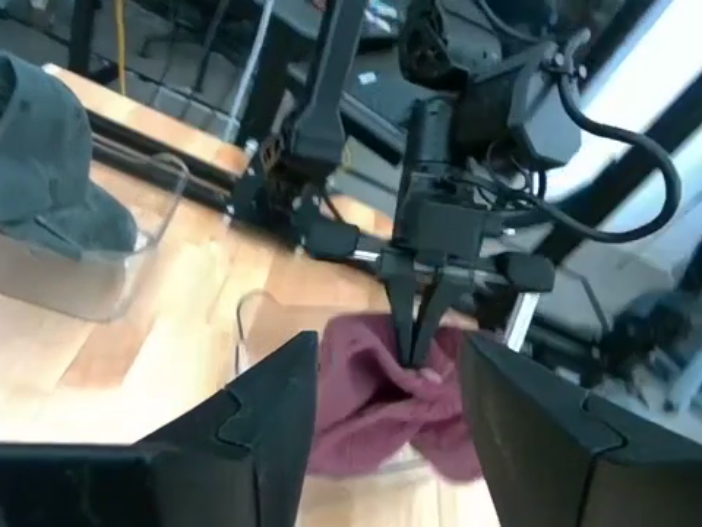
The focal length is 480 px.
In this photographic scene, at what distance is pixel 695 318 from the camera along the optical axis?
702 millimetres

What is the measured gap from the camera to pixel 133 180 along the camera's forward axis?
61.8cm

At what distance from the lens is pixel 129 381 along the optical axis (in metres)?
0.429

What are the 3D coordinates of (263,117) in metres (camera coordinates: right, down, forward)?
(-0.197, -0.328, 1.063)

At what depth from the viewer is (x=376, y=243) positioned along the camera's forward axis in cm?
37.0

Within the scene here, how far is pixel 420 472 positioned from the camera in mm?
503

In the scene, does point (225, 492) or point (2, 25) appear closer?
point (225, 492)

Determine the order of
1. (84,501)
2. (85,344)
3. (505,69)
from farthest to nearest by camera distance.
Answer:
(85,344)
(505,69)
(84,501)

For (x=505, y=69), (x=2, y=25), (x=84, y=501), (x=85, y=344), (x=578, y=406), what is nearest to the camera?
(x=84, y=501)

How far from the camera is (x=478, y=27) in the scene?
0.387m

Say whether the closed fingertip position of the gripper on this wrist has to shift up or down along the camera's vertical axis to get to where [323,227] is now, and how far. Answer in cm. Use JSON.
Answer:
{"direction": "up", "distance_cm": 4.7}

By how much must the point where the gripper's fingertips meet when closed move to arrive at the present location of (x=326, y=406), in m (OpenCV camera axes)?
(-0.025, 0.083, 0.232)

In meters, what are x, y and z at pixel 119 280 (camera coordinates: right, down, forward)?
(-0.248, 0.018, 0.496)

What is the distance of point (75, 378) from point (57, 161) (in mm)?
187

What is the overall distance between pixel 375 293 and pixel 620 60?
309.9 centimetres

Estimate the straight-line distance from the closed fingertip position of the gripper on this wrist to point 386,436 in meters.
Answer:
0.269

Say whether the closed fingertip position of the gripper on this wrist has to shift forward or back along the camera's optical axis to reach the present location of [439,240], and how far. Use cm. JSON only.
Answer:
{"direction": "forward", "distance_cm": 22.3}

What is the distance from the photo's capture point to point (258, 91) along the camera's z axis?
103.3 cm

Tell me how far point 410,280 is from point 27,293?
14.21 inches

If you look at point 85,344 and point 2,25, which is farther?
point 2,25

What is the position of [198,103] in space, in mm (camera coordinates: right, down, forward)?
(-808, -844, 2472)

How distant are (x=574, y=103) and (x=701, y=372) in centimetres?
166.9

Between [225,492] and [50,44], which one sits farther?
[50,44]

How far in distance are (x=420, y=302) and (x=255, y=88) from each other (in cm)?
81.5

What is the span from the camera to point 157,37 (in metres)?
2.830

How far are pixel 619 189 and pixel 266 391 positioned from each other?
2.046ft

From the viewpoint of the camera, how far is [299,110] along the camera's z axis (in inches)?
22.59
